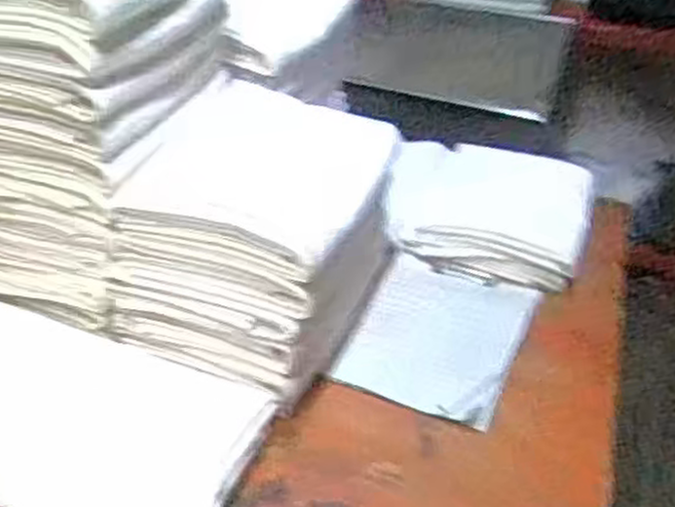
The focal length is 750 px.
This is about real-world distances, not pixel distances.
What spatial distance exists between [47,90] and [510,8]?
2181mm

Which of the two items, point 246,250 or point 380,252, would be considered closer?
point 246,250

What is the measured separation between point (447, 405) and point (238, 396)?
10.48 inches

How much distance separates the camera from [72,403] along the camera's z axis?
0.867 metres

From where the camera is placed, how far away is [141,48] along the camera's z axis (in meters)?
0.869

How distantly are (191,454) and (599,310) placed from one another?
66.0 centimetres

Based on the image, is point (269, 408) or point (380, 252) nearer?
point (269, 408)

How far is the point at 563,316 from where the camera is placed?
1.179 meters

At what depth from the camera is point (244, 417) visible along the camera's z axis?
834 mm

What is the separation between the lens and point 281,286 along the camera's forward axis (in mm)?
838

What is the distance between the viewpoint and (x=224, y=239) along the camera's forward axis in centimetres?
83.9

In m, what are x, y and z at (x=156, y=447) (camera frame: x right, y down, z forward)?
(-0.208, 0.221, 0.817)

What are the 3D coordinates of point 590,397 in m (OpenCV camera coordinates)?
(0.311, 0.187, 1.000)

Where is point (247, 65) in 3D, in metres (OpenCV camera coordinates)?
(-0.141, -0.273, 1.152)

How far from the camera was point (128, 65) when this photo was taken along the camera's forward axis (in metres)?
0.853

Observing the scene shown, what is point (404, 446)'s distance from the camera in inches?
35.55

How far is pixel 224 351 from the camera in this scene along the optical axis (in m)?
0.896

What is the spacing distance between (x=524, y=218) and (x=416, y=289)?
37.7 centimetres

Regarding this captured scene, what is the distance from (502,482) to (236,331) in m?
0.339

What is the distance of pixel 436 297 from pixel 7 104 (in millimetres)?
665
